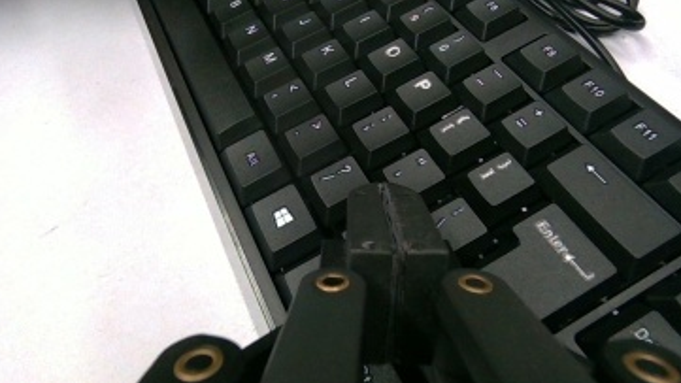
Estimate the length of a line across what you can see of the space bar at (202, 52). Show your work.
True span ~ 1.7 cm
Opposite edges: (179, 64), (218, 45)
Apparent span = sqrt((218 - 179)**2 + (64 - 45)**2) = 43 px
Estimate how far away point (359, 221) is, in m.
0.08
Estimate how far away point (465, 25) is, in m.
0.15
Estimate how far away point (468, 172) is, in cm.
11.5
